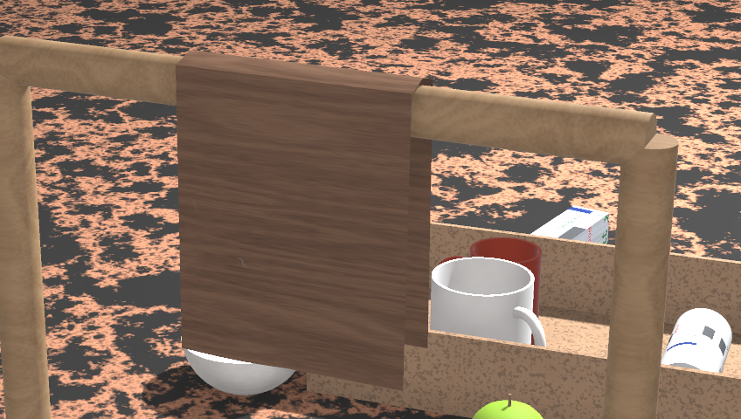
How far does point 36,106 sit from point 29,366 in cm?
134.2

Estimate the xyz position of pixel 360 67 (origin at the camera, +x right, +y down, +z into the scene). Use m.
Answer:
(-0.015, -0.217, 2.493)

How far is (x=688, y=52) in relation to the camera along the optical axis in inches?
102.43

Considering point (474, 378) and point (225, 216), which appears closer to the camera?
point (225, 216)

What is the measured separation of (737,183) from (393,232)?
123.4 centimetres

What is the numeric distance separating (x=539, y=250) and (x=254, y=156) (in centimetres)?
69.8

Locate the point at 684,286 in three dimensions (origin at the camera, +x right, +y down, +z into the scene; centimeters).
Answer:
(30.4, 7.5, 157.7)

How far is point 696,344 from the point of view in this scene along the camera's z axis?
142.4 centimetres

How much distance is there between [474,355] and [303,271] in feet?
1.755

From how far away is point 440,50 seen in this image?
102.32 inches

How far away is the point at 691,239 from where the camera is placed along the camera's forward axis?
182.0cm

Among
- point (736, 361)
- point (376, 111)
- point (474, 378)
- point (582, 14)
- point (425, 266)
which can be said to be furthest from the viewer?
point (582, 14)

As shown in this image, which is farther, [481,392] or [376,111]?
[481,392]

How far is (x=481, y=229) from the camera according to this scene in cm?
163.1

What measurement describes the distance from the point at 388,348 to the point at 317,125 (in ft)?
0.413

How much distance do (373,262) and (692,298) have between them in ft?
2.581

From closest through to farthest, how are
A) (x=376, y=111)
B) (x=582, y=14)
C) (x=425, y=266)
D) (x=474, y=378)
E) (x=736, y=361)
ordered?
(x=376, y=111), (x=425, y=266), (x=474, y=378), (x=736, y=361), (x=582, y=14)

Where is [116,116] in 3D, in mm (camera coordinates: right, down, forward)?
(-348, -128, 2237)

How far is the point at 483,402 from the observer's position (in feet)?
4.592

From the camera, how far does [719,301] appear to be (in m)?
1.571

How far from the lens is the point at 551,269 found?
5.305 ft

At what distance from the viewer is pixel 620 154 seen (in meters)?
0.793

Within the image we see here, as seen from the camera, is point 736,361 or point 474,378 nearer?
point 474,378
